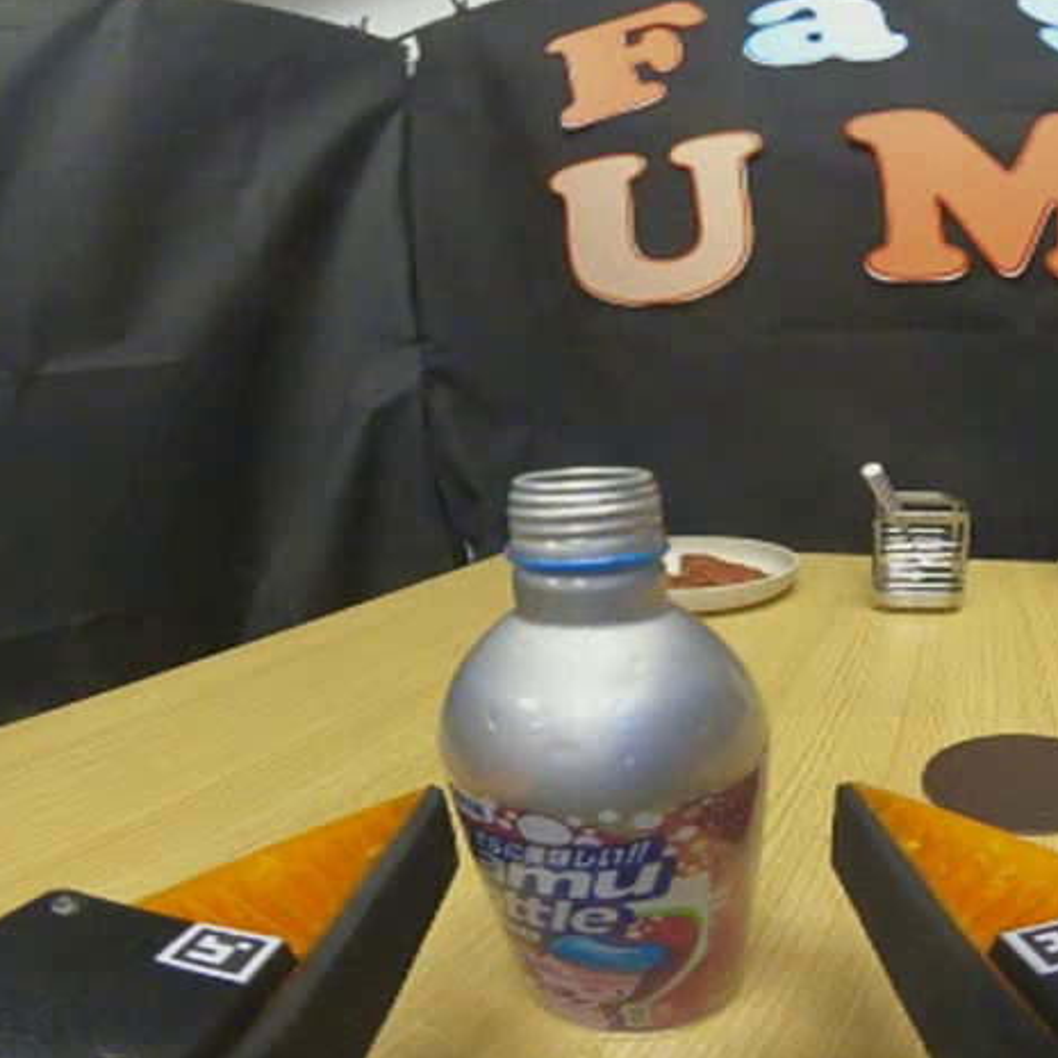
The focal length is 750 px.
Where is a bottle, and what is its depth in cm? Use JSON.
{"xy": [604, 729], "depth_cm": 14.0}
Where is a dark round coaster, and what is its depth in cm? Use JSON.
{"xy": [1018, 781], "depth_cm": 30.1}
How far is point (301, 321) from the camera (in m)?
1.05
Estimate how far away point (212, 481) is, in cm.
99.0
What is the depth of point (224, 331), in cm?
96.2
